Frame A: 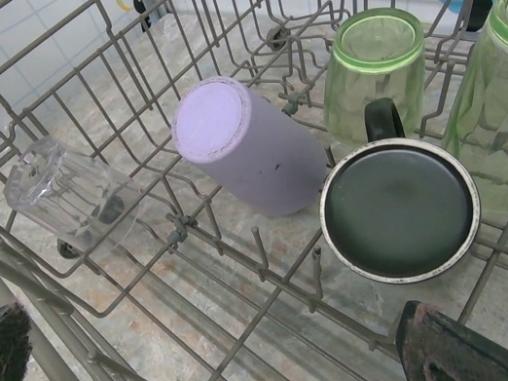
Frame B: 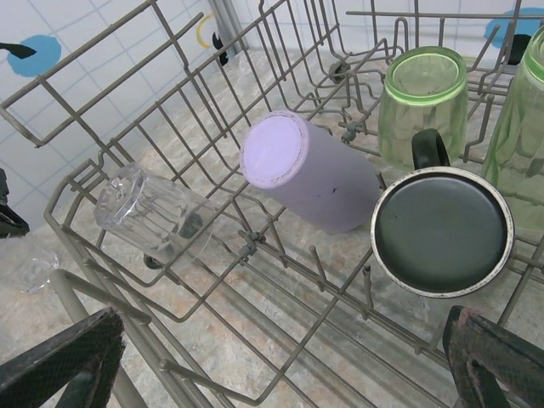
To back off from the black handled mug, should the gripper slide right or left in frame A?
left
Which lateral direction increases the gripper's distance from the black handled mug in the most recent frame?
left
